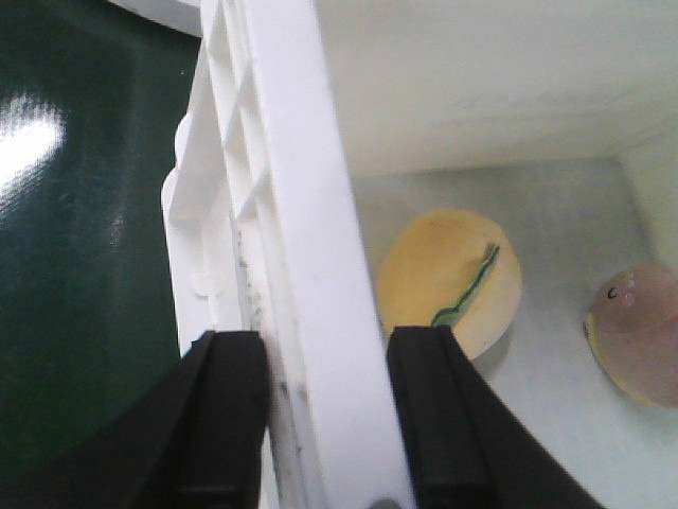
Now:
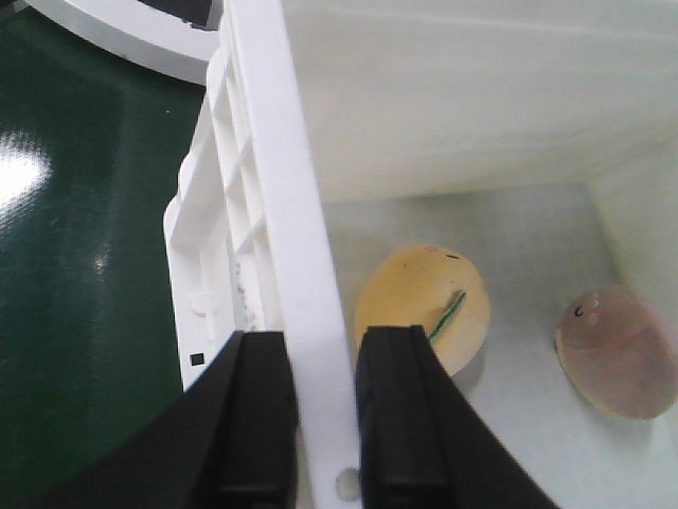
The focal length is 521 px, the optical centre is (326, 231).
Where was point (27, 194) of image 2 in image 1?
[33, 167]
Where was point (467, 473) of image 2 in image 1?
on the gripper
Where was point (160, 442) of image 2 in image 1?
on the gripper
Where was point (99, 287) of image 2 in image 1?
[113, 268]
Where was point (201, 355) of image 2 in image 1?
hidden
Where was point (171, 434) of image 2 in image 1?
on the gripper
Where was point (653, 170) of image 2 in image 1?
out of view
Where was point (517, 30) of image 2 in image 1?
out of view
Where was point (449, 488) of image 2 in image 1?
on the gripper
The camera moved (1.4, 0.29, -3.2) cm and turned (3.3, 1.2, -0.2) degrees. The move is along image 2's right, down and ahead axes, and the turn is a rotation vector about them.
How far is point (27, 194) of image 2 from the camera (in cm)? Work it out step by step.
Same point in image 1: (33, 167)
Lens distortion: small
Without the rotation = (33, 167) rotated by (-3.3, -1.2, 0.2) degrees = (20, 196)
Disparity in x = 20 − 27 = -7 px, too small to triangulate
Depth ≈ 35.2 cm
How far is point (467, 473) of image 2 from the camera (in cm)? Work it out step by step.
Same point in image 1: it moves with the camera, so can't triangulate
Depth ≈ 7.1 cm
